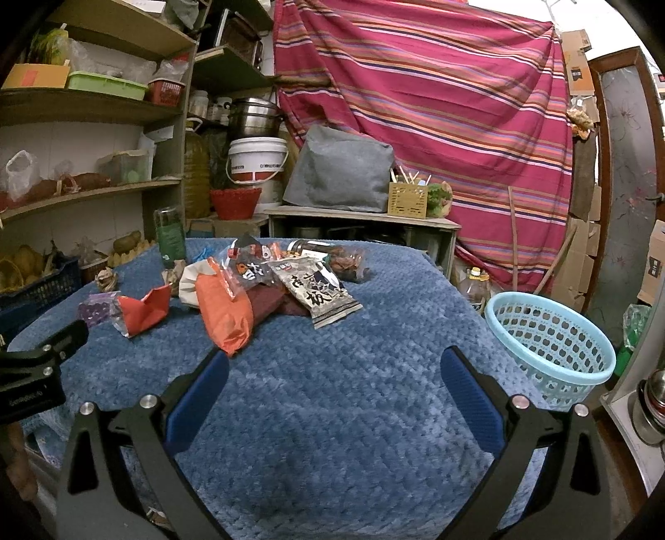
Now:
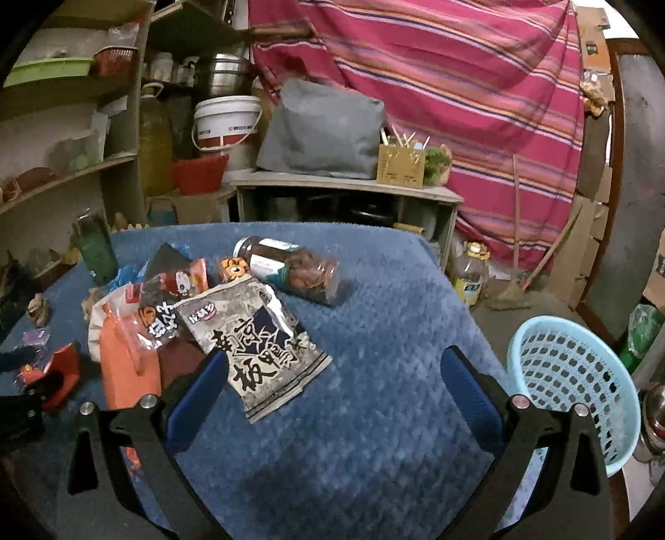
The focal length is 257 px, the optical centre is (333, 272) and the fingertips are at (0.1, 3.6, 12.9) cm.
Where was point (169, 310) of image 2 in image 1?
[257, 266]
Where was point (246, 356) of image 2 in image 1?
[312, 290]
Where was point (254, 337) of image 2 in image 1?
[315, 283]
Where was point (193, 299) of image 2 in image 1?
[275, 261]
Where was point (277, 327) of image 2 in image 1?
[328, 282]
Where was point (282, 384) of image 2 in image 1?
[335, 306]
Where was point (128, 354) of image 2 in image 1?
[227, 289]
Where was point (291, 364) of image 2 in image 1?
[340, 298]
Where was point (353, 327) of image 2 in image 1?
[376, 290]
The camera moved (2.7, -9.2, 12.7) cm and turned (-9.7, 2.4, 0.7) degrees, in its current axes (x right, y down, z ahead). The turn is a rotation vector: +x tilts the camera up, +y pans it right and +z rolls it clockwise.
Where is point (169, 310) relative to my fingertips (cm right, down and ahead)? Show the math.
Match in image 1: (257, 266)
Lens distortion: too large to triangulate
Depth by eye ~ 18.3 cm
Right of the camera ~ -13.8 cm
Down from the camera ~ 3.1 cm
Offset = (right, down, depth) - fingertips = (-13.8, 3.1, 18.3) - (0.1, 3.6, 12.9) = (-13.9, -0.5, 5.4) cm
Is that point where the fingertips would close? no
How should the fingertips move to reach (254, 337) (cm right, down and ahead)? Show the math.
Match in image 1: (315, 283)
Lens distortion: small
Without the rotation = (315, 283) rotated by (9.7, -2.4, -0.7) degrees = (304, 240)
Parallax in y = 240 - 337 = -97 px
Pixels from centre = 240 - 272 = -32 px
Depth = (focal length * move down - pixels from centre * move ahead) / parallax = (257 * (-9.2) - (-32) * 12.7) / (-97) = (-2364.4 - (-406.4)) / (-97) = -1958 / (-97) = 20.2 cm
Right of the camera ~ -6.6 cm
Down from the camera ~ 5.4 cm
Offset = (right, down, depth) - fingertips = (-6.6, 5.4, 20.2) - (0.1, 3.6, 12.9) = (-6.7, 1.8, 7.3) cm
Is that point where the fingertips would close? no
